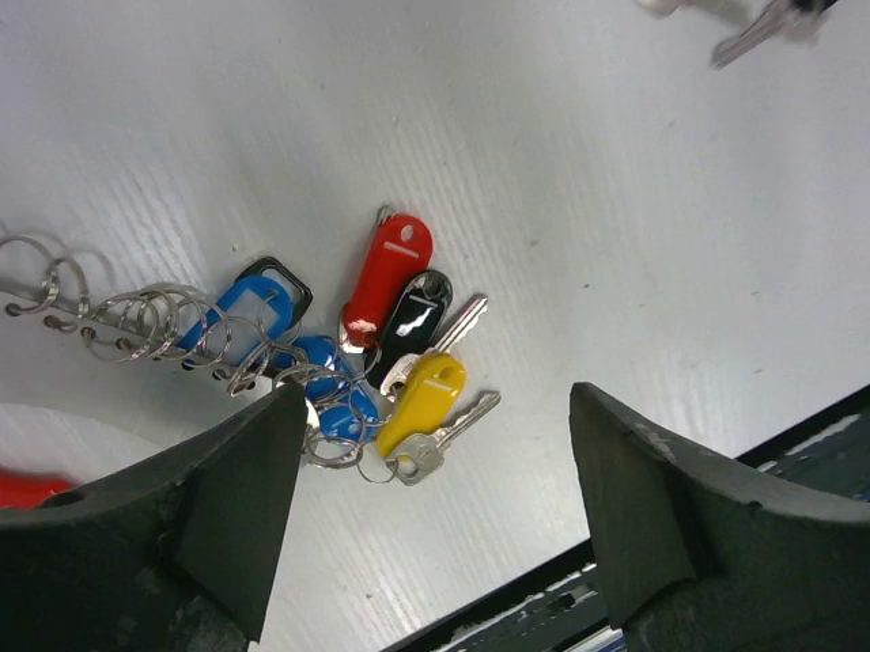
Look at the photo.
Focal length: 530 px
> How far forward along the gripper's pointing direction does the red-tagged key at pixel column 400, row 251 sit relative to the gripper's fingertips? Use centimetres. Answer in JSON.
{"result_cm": 5.6}
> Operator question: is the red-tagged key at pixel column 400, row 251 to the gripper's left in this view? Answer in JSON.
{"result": true}
